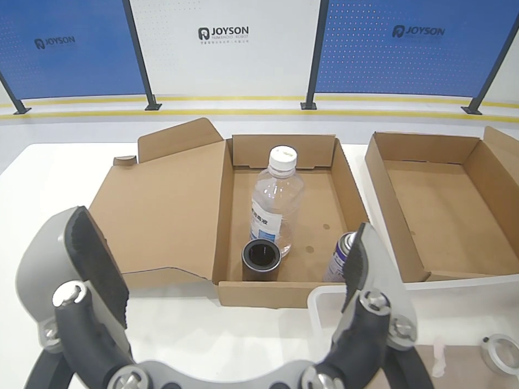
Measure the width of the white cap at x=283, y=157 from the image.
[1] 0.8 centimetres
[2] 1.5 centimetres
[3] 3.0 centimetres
3
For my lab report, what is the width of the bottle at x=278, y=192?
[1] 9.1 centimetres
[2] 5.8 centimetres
2
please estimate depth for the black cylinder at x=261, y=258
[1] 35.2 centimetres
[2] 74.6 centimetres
1
